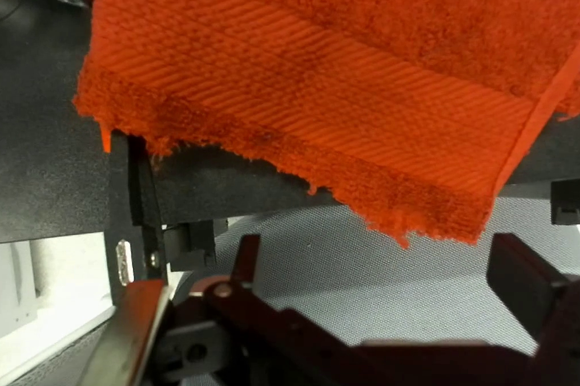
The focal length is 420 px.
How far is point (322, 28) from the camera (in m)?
0.191
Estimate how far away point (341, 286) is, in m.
0.461
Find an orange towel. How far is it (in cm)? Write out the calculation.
Position in the image: (393, 96)
Edges: (97, 121), (546, 121)
Span in the image = 546 − 97 = 449 px
Actual span ≈ 20.4 cm
Depth = focal length × actual span / span in the image = 420 × 20.4 / 449 = 19.1 cm
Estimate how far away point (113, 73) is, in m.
0.174
